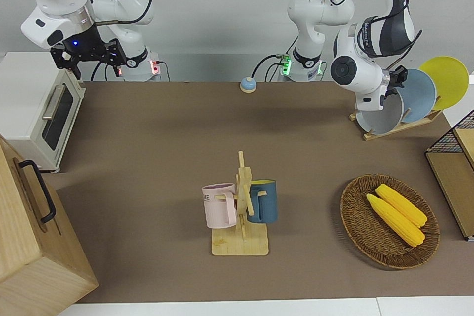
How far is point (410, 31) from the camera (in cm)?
69.9
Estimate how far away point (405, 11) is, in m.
0.709
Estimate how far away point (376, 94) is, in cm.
83.1
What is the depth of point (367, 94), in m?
0.844
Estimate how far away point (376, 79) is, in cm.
79.2
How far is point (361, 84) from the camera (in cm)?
76.6
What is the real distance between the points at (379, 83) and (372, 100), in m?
0.057
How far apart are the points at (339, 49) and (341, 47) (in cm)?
0.6
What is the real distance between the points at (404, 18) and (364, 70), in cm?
13.8
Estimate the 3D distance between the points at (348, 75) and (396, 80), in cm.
29.0
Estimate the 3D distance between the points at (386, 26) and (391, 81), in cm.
21.4
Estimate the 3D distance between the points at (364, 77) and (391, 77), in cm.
17.3
